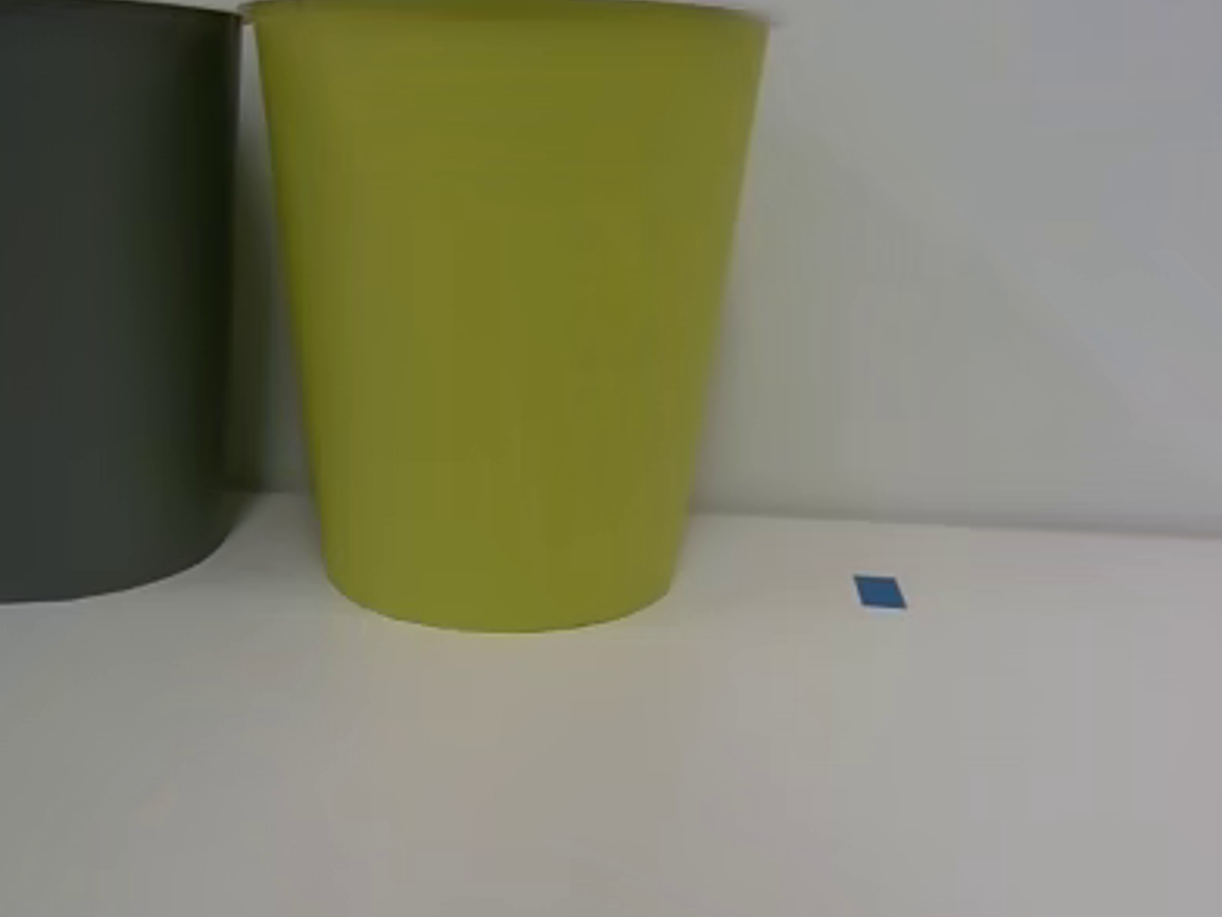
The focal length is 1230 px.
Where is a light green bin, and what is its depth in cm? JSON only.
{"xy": [509, 310], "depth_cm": 43.3}
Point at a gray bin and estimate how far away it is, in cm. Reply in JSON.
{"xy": [4, 297], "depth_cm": 44.8}
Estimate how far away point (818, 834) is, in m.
0.36
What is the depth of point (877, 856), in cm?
34.9
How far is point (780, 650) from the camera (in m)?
0.48
